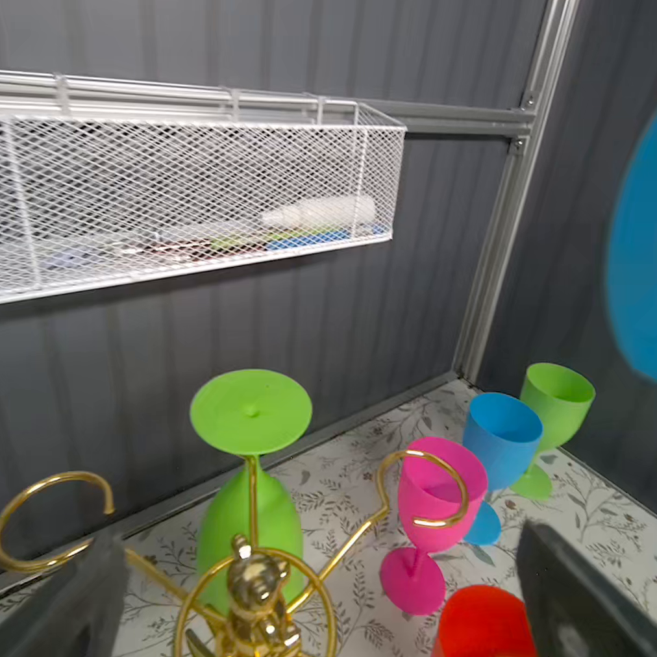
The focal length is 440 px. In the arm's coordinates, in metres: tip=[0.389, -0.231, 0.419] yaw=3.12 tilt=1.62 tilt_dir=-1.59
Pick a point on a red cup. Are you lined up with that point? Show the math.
Red cup: at (484, 623)
Going straight down, the gripper lands: below the picture
Gap right in the picture ≈ 0.154 m
Gap up in the picture ≈ 0.153 m
Picture right, in the arm's axes = (cos(yaw), sin(yaw)) = (cos(3.12), sin(3.12)) = (-1.000, 0.022)
Picture up, in the arm's axes = (-sin(yaw), cos(yaw)) = (-0.022, -1.000)
Move = gap right * picture right + gap up * picture up = 0.154 * (-1.000, 0.022) + 0.153 * (-0.022, -1.000) = (-0.157, -0.150) m
New position = tip + move = (0.389, -0.231) + (-0.157, -0.150) = (0.232, -0.381) m
Distance to move = sqrt((-0.157)^2 + (-0.150)^2) = 0.217 m
Lined up (within 0.02 m)? 0.217 >= 0.02, so no
